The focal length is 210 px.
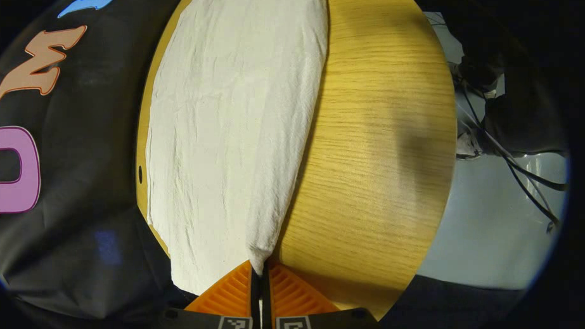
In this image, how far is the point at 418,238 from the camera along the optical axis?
72 mm

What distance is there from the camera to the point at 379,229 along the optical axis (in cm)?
8.4

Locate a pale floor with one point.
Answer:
(492, 225)

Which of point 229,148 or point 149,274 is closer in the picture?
point 229,148

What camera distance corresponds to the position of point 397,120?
0.079m

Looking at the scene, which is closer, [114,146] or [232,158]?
[232,158]

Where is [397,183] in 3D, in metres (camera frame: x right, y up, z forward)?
(0.046, -0.008, 0.080)

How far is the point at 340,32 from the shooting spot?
0.091m

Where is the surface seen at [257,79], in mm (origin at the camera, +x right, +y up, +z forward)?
(-23, 70, 133)

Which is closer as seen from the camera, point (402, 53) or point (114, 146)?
point (402, 53)

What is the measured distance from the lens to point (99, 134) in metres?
0.397

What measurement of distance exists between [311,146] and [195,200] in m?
0.144

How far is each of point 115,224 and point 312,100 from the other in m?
0.716

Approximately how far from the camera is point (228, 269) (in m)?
0.151

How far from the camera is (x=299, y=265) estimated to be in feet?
0.368

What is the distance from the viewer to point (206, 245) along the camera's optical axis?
0.573ft

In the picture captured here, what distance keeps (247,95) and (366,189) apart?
109 millimetres

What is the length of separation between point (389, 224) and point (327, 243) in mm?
36

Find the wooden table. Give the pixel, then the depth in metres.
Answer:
(378, 135), 0.085 metres
